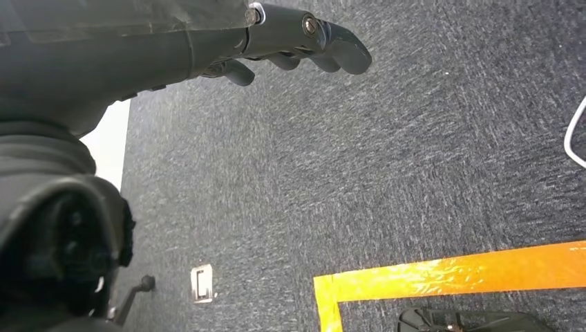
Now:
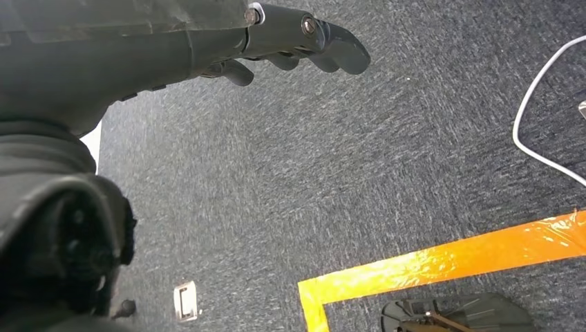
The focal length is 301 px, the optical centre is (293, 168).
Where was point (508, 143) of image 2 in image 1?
[558, 151]
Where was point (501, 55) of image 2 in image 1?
[558, 51]
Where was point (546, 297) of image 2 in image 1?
[585, 325]
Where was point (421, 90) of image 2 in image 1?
[461, 86]
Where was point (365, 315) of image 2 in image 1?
[381, 318]
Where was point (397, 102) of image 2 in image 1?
[432, 98]
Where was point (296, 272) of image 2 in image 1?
[313, 267]
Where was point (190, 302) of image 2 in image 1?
[206, 284]
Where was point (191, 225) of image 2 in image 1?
[210, 209]
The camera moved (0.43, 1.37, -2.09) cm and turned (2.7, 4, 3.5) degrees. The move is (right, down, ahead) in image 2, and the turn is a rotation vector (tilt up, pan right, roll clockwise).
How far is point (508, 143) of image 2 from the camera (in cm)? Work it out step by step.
Match in image 1: (558, 151)
Lens distortion: small
Without the rotation = (558, 151) rotated by (-2.7, -4, -3.5) degrees = (521, 151)
Parallax in x = 521 - 508 = 13 px
Pixels from centre = 521 - 293 = 228 px
Depth = (focal length * move right - pixels from centre * move ahead) / parallax = (301 * 0.43 - 228 * (-2.09)) / 13 = (129.43 - (-476.52)) / 13 = 605.95 / 13 = 46.6 cm
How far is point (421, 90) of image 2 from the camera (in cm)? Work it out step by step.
Match in image 1: (461, 86)
Lens distortion: small
Without the rotation = (461, 86) rotated by (-2.7, -4, -3.5) degrees = (428, 95)
Parallax in x = 428 - 421 = 7 px, too small to triangulate
Depth by eye ~ 58.4 cm
